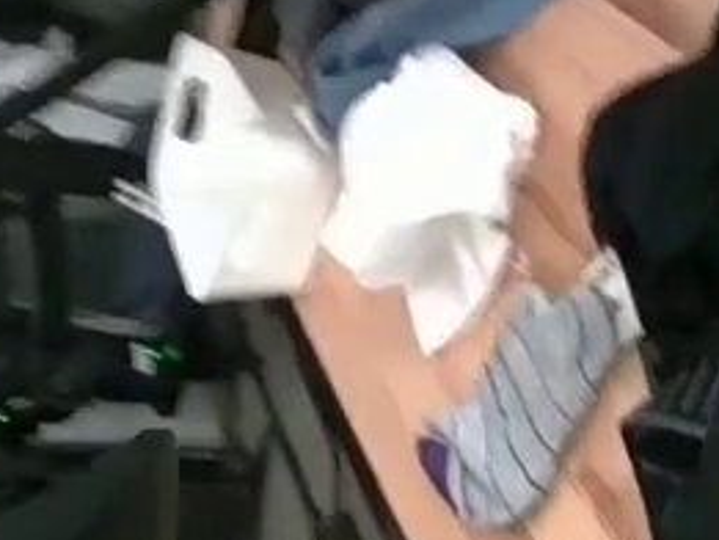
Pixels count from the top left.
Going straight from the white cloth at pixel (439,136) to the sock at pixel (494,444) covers 15.4 centimeters.
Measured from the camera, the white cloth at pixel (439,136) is 42.4 centimeters away.
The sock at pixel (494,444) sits 44.6 centimeters from the camera.
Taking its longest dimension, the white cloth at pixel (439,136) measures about 13.0 centimeters.
